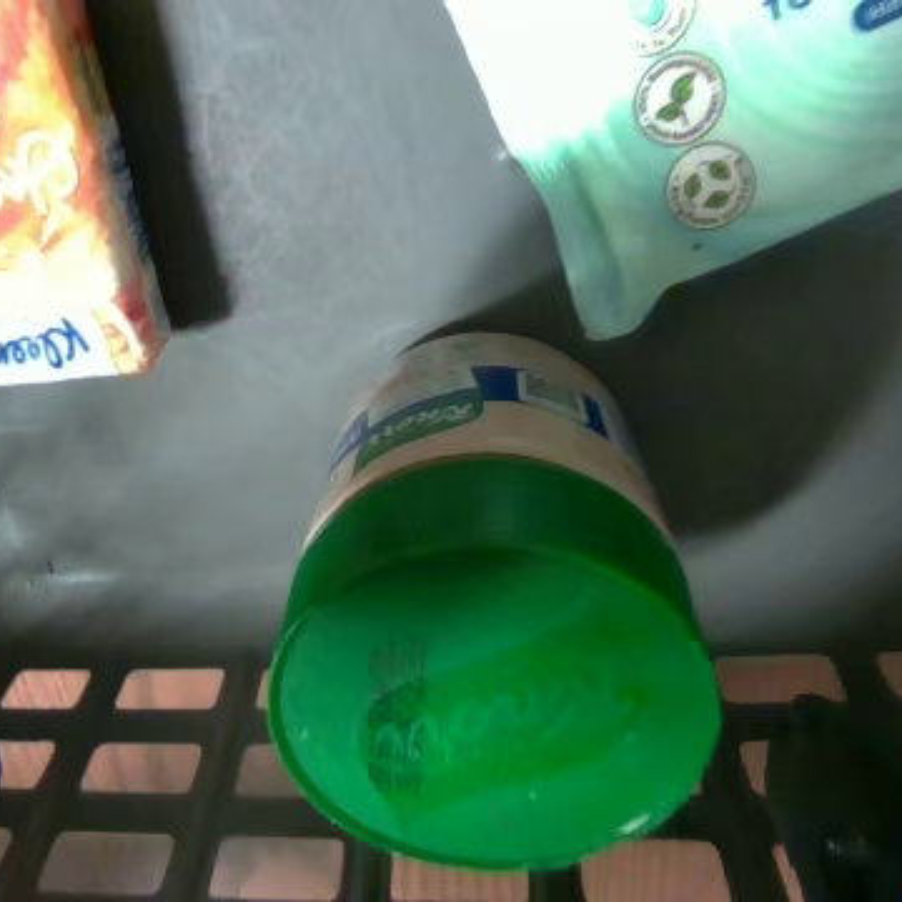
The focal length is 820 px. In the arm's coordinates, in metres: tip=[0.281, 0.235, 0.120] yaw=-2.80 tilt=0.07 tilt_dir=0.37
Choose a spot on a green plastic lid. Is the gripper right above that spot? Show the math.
Green plastic lid: pixel (494, 700)
Where the gripper would land: (377, 627)
Error right in the image: about 0.017 m
Error up in the image: about -0.011 m
Image right, in the arm's axes = (cos(yaw), sin(yaw)) = (cos(-2.80), sin(-2.80)) = (-0.942, -0.335)
Image up, in the arm's axes = (-sin(yaw), cos(yaw)) = (0.335, -0.942)
Move = error right * image right + error up * image up = 0.017 * (-0.942, -0.335) + (-0.011) * (0.335, -0.942) = (-0.020, 0.005) m
Goal = tip + move = (0.281, 0.235) + (-0.020, 0.005) = (0.261, 0.240) m
Distance to move = sqrt((-0.020)^2 + 0.005^2) = 0.021 m
Lined up (within 0.02 m)? 0.021 >= 0.02, so no
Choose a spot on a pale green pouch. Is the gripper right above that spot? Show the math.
Pale green pouch: pixel (710, 121)
Where the gripper would land: (377, 627)
Error right in the image: about 0.051 m
Error up in the image: about 0.063 m
Image right, in the arm's axes = (cos(yaw), sin(yaw)) = (cos(-2.80), sin(-2.80)) = (-0.942, -0.335)
Image up, in the arm's axes = (-sin(yaw), cos(yaw)) = (0.335, -0.942)
Move = error right * image right + error up * image up = 0.051 * (-0.942, -0.335) + 0.063 * (0.335, -0.942) = (-0.027, -0.076) m
Goal = tip + move = (0.281, 0.235) + (-0.027, -0.076) = (0.254, 0.159) m
Distance to move = sqrt((-0.027)^2 + (-0.076)^2) = 0.081 m
Lined up (within 0.02 m)? 0.081 >= 0.02, so no
